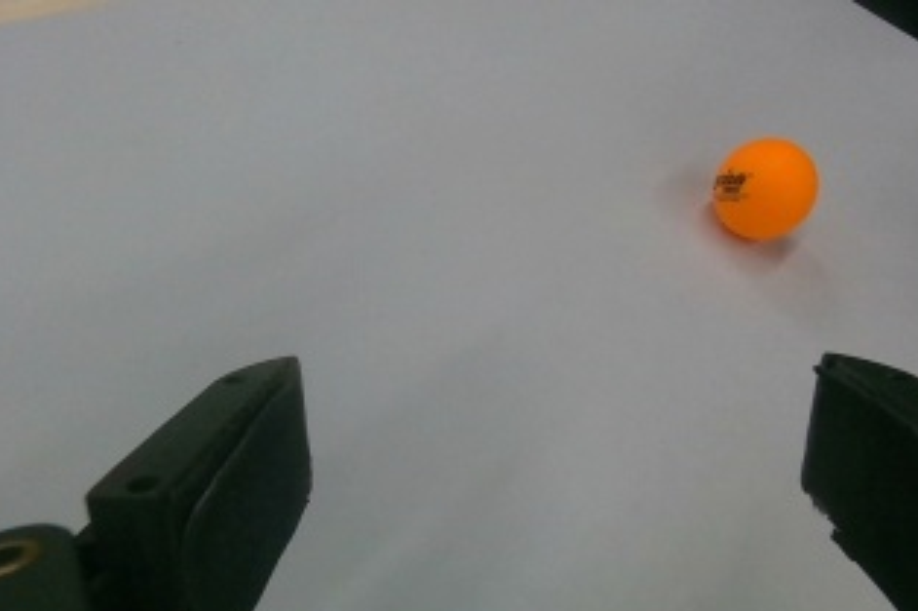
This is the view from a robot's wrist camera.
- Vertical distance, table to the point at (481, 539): 0.0 cm
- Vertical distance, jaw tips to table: 7.8 cm
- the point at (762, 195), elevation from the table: 2.7 cm
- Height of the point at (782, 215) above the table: 2.3 cm
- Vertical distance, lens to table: 17.1 cm
